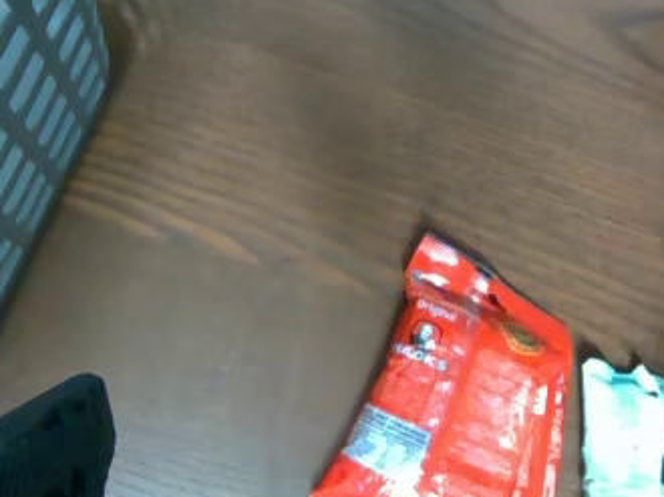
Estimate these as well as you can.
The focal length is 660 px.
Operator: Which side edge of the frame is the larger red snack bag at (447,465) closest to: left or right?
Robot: Right.
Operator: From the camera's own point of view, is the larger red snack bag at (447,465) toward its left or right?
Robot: Right.
